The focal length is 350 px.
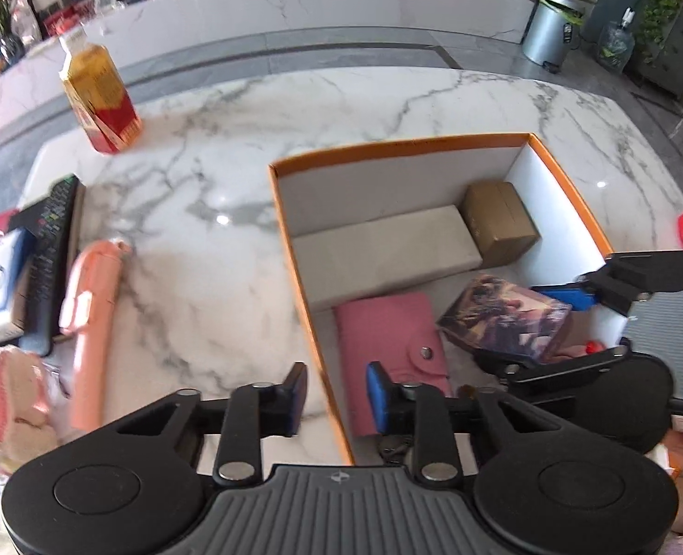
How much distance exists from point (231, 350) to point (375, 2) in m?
1.64

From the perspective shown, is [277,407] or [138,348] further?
[138,348]

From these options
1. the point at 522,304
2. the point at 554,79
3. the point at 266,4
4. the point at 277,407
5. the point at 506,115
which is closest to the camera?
the point at 277,407

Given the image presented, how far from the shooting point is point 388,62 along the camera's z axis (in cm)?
118.4

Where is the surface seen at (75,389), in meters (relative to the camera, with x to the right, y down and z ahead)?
(-0.223, 0.091, 0.216)

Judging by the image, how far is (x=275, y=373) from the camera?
0.26 meters

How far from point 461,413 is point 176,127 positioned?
44.9 centimetres

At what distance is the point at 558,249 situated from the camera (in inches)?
9.72

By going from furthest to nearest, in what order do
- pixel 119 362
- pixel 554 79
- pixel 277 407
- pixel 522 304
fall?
pixel 554 79, pixel 119 362, pixel 522 304, pixel 277 407

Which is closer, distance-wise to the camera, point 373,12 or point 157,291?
point 157,291

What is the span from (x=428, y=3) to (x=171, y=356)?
177.6cm

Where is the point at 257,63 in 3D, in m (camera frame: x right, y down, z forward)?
(-0.327, -0.838, 1.142)

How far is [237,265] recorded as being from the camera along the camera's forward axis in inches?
11.82

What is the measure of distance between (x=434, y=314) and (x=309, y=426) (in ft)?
0.44

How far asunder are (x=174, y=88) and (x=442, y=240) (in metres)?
1.28

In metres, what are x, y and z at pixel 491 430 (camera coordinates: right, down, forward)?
(0.037, 0.037, 0.074)

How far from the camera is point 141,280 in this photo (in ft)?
0.95

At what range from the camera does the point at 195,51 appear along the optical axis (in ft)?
3.94

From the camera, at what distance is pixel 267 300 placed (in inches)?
11.30

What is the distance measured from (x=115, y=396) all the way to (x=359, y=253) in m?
0.24

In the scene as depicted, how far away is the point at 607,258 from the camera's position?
0.18 meters

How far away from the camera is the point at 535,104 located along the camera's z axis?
461mm
